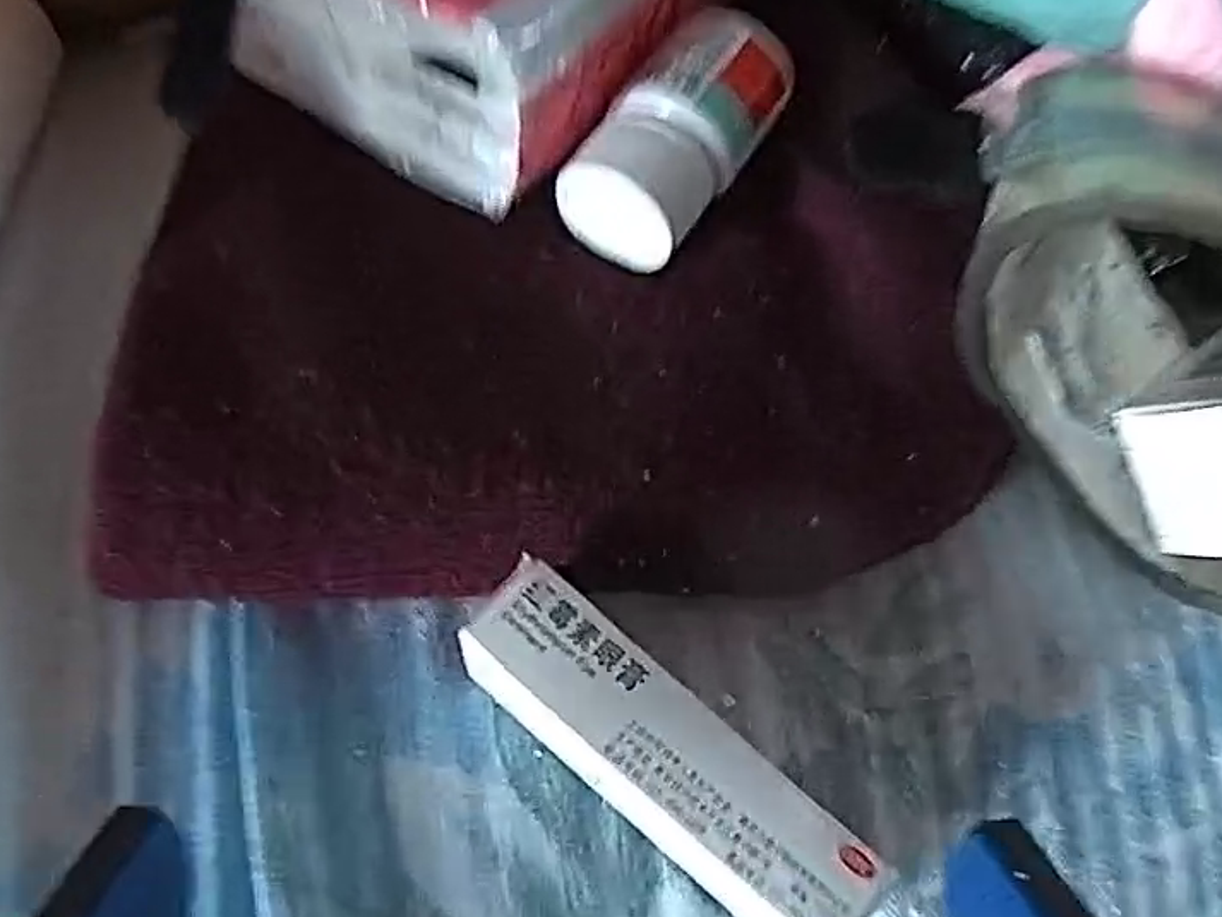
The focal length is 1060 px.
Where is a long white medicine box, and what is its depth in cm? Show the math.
Pixel: (676, 761)
Edge pixels: (627, 820), (718, 715)
Apparent size = √((718 − 627)² + (820 − 715)²) = 139 px
True size ≈ 2.4 cm
Depth = focal length × true size ÷ apparent size = 1060 × 2.4 ÷ 139 = 18.3 cm
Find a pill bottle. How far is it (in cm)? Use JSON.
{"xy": [681, 132], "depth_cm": 19.2}
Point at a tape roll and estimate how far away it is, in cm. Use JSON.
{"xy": [1132, 143], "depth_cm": 15.7}
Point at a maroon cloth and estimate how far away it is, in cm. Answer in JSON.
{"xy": [492, 407], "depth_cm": 18.4}
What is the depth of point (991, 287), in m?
0.187
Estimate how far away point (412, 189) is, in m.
0.202
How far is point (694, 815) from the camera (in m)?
0.170
